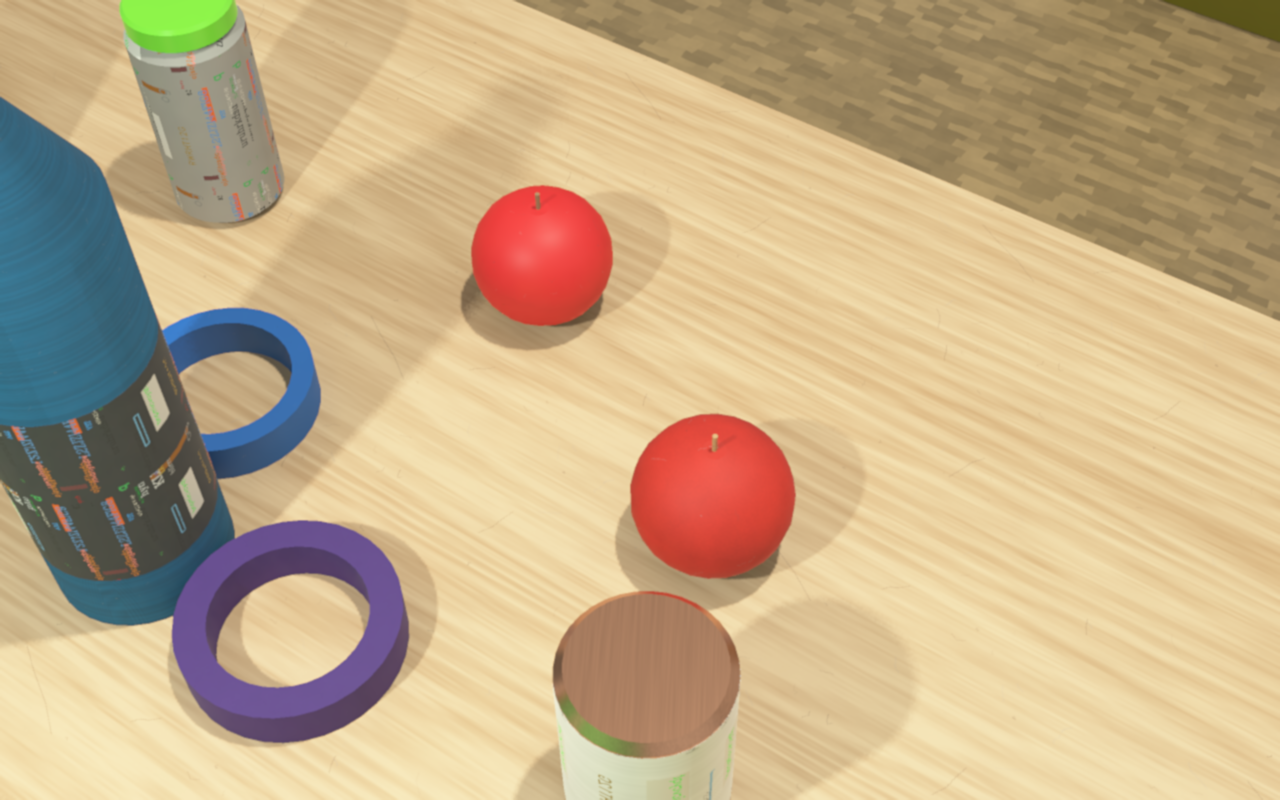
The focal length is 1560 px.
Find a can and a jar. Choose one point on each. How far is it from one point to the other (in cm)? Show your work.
Can: pixel (646, 701), depth: about 60.1 cm
Jar: pixel (205, 105), depth: about 85.2 cm
Offset in the image plane: about 36.5 cm
Depth offset = 85.2 - 60.1 = 25.1 cm
Straight-line distance = sqrt(offset in the image plane^2 + depth offset^2) = sqrt(36.5^2 + 25.1^2) = 44.3 cm
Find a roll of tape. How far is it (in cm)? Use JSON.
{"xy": [261, 339], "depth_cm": 84.9}
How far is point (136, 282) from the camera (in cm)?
63.5
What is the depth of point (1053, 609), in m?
0.75
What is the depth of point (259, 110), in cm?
88.4
